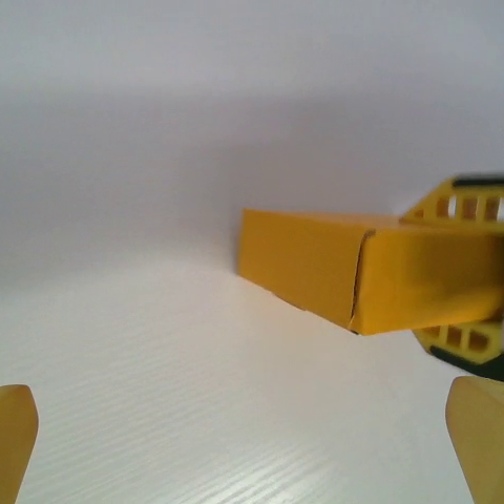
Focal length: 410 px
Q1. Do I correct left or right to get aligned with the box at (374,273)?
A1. Right

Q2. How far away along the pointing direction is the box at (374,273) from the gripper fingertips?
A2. Around 6.3 centimetres

